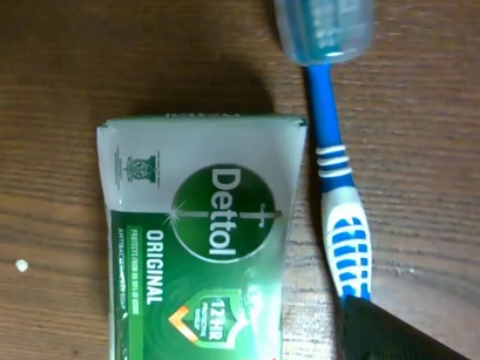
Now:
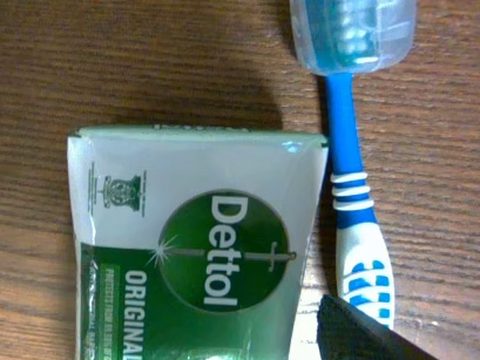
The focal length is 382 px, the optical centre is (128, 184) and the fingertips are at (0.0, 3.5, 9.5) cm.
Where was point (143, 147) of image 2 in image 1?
[157, 132]
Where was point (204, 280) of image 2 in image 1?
[209, 236]
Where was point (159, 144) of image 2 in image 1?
[169, 130]
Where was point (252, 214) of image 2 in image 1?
[245, 181]
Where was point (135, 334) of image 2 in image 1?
[156, 280]
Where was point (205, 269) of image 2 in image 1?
[209, 226]
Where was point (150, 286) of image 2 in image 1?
[166, 242]
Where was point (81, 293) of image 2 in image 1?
[112, 251]
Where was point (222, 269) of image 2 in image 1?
[222, 226]
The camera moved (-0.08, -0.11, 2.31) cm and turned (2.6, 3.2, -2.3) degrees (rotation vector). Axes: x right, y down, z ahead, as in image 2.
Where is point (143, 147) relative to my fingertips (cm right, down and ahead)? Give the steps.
Match in image 1: (157, 132)
Lens distortion: small
Corrected for the turn = (157, 132) rotated by (-2.6, -3.2, 2.3) degrees = (137, 150)
Shift in x = 137 - 143 = -6 px, too small to triangulate
Estimated depth ≈ 7.9 cm
Right of the camera = (x - centre x) × depth / focal length = (143 - 128) × 7.9 / 382 = 0.3 cm
Down from the camera = (y - centre y) × depth / focal length = (147 - 184) × 7.9 / 382 = -0.8 cm
Offset = (right, down, depth) - fingertips = (0.3, -0.8, 7.9) - (0.0, 3.5, 9.5) = (0.3, -4.3, -1.6) cm
Between the fingers? no
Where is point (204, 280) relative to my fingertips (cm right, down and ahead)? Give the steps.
Match in image 1: (209, 236)
Lens distortion: small
Corrected for the turn = (209, 236) rotated by (-2.6, -3.2, 2.3) degrees = (185, 256)
Shift in y = 256 - 280 = -24 px
Pixels from centre = 256 - 184 = 72 px
Depth = (focal length × move down - pixels from centre × move ahead) / shift = (382 × (-0.11) - 72 × 2.31) / (-24) = (-42.02 - 166.32) / (-24) = -208.34 / (-24) = 8.7 cm
Right of the camera = (x - centre x) × depth / focal length = (204 - 128) × 8.7 / 382 = 1.7 cm
Down from the camera = (y - centre y) × depth / focal length = (280 - 184) × 8.7 / 382 = 2.2 cm
Offset = (right, down, depth) - fingertips = (1.7, 2.2, 8.7) - (0.0, 3.5, 9.5) = (1.7, -1.3, -0.8) cm
Between the fingers? maybe
